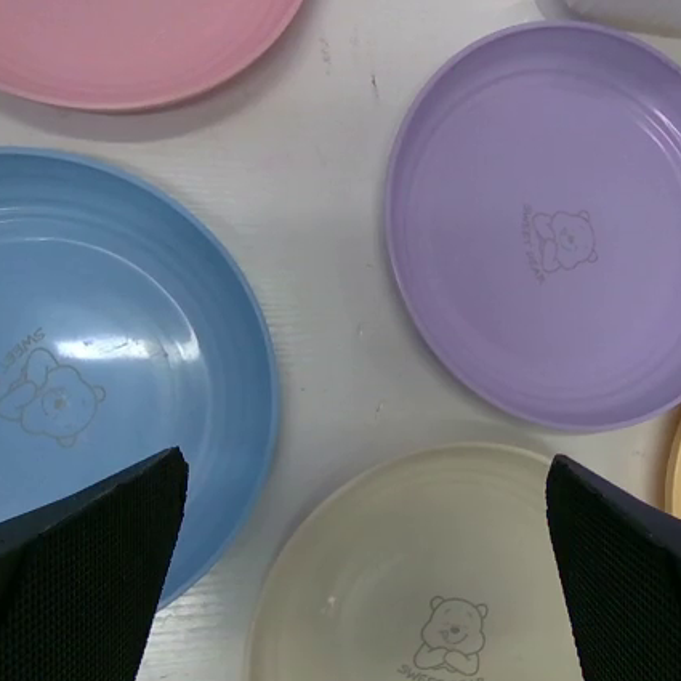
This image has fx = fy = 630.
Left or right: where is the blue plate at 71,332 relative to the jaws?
left
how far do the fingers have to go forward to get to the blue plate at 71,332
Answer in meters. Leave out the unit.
0.105
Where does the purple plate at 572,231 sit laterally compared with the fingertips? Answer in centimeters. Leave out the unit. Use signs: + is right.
9.8
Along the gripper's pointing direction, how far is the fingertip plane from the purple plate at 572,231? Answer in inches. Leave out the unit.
7.2
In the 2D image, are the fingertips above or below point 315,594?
above
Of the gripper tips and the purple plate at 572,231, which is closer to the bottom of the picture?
the gripper tips
